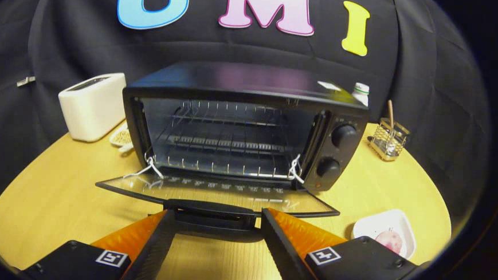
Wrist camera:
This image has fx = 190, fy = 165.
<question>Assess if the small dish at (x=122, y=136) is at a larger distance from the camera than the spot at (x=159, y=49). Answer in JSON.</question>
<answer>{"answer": false}</answer>
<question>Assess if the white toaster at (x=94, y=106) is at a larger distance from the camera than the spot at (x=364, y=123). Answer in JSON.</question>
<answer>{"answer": true}</answer>
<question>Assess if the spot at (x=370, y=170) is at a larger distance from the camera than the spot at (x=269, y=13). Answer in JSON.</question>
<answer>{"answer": false}</answer>
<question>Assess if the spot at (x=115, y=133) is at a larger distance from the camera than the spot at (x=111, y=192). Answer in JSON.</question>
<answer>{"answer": true}</answer>
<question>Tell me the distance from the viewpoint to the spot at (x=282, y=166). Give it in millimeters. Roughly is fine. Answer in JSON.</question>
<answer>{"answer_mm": 318}</answer>
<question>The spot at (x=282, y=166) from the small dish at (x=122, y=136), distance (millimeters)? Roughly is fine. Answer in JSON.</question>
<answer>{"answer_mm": 376}</answer>
